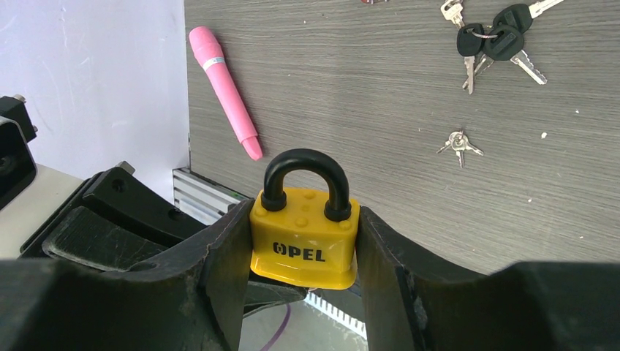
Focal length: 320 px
Which is closer: the spot at (278, 282), the spot at (232, 259)?
The spot at (232, 259)
Guess how far the spot at (251, 189) is from the lens.
0.562 m
Which is more close to camera, the spot at (306, 326) or the spot at (150, 95)?
The spot at (306, 326)
distance camera the spot at (547, 82)
0.273 m
Work out how far the spot at (427, 144) is from the camera's viewpoint.
0.350 m
